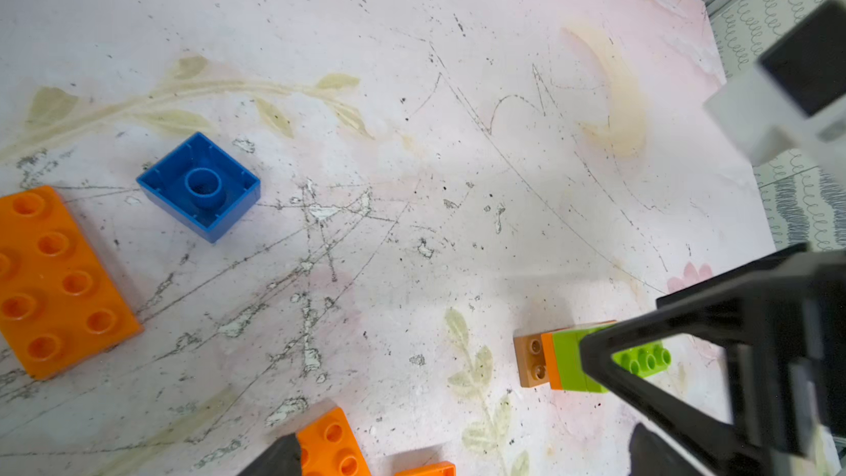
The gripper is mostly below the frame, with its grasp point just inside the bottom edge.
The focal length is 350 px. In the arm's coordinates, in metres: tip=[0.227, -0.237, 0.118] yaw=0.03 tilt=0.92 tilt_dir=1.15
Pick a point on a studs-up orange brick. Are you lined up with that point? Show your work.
Studs-up orange brick: at (60, 313)
Where the gripper would land if it went straight down: (367, 422)
Offset right in the image ≈ -0.120 m
Offset up in the image ≈ 0.041 m
Image right, in the arm's axes = (cos(yaw), sin(yaw)) = (cos(0.03), sin(0.03)) = (1.000, 0.030)
Image up, in the arm's axes = (-sin(yaw), cos(yaw)) = (-0.030, 1.000)
Move = offset right * image right + offset up * image up = -0.120 * (1.000, 0.030) + 0.041 * (-0.030, 1.000) = (-0.121, 0.037) m
Goal = tip + move = (0.227, -0.237) + (-0.121, 0.037) = (0.106, -0.200) m
Distance to move = sqrt((-0.121)^2 + 0.037^2) = 0.127 m
Lined up (within 0.02 m)? 0.127 >= 0.02, so no
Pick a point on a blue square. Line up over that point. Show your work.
Blue square: at (200, 185)
Where the gripper would land if it went straight down: (367, 422)
Offset right in the image ≈ -0.089 m
Offset up in the image ≈ 0.097 m
Image right, in the arm's axes = (cos(yaw), sin(yaw)) = (cos(0.03), sin(0.03)) = (1.000, 0.030)
Image up, in the arm's axes = (-sin(yaw), cos(yaw)) = (-0.030, 1.000)
Move = offset right * image right + offset up * image up = -0.089 * (1.000, 0.030) + 0.097 * (-0.030, 1.000) = (-0.092, 0.094) m
Goal = tip + move = (0.227, -0.237) + (-0.092, 0.094) = (0.135, -0.143) m
Distance to move = sqrt((-0.092)^2 + 0.094^2) = 0.132 m
Lined up before moving (within 0.02 m)? 0.132 >= 0.02, so no
